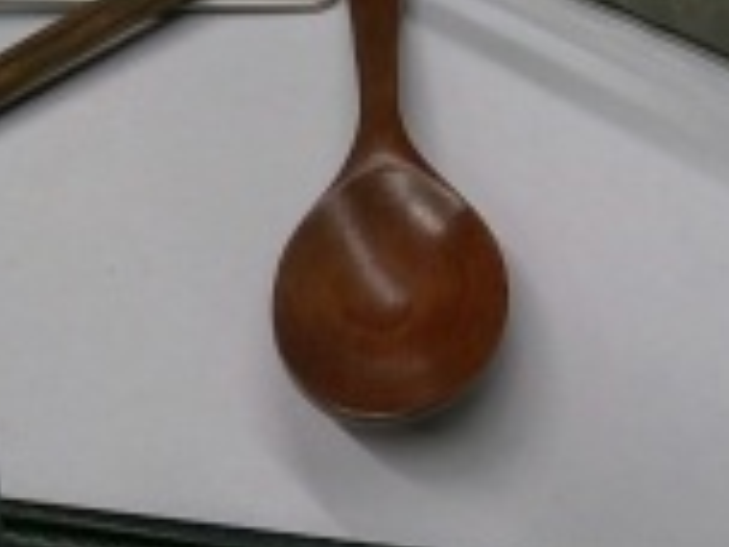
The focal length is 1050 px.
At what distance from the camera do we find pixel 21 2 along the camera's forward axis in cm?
28.9

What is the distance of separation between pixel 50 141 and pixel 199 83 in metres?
0.04

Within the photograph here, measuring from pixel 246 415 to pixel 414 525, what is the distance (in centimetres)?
3.8

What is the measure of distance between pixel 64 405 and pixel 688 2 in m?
0.16

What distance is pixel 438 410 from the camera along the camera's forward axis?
0.581 feet

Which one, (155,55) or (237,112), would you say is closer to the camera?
(237,112)

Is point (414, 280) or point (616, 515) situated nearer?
point (616, 515)

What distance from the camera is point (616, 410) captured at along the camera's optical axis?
0.564ft

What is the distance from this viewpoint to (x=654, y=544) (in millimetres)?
153

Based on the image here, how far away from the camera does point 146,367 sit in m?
0.19

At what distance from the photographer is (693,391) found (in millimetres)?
172

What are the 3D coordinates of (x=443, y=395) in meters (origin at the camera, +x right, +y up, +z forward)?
(0.012, -0.019, 0.162)

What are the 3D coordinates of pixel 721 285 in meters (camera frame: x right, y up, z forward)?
(0.065, -0.002, 0.188)

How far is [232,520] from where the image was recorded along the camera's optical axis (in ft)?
0.54

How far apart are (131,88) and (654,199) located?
0.13m

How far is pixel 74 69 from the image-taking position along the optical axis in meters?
0.27

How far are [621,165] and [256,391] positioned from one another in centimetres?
8.8

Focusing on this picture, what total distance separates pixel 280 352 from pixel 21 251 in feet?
0.25

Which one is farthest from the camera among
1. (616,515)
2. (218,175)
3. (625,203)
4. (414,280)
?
(218,175)

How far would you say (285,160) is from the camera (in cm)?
22.9

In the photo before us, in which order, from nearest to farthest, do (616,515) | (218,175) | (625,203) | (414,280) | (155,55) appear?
(616,515) → (414,280) → (625,203) → (218,175) → (155,55)

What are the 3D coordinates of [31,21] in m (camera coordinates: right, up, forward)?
(-0.088, 0.066, 0.287)

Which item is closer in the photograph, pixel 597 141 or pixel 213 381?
pixel 213 381
